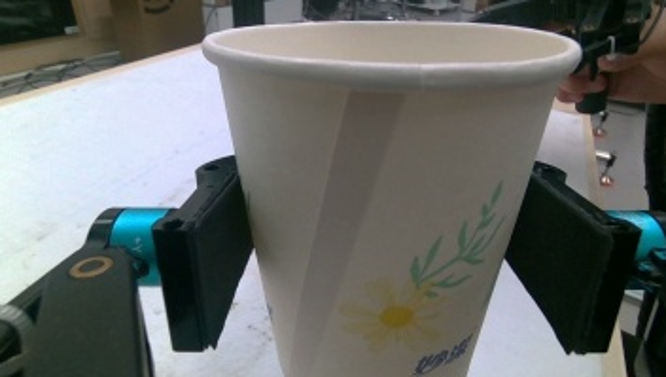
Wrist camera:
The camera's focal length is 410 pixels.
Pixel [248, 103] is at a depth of 0.068m.
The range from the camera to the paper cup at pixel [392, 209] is 0.067m.
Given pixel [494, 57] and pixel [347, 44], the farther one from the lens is pixel [347, 44].
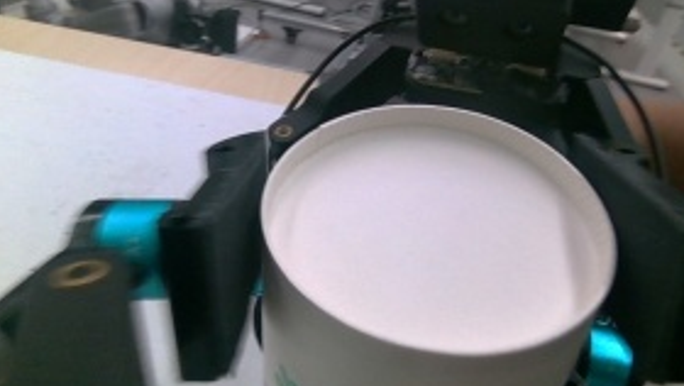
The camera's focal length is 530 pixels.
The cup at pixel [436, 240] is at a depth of 0.084m.
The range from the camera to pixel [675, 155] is 0.249m.
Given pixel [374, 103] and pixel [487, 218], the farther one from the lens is pixel [374, 103].
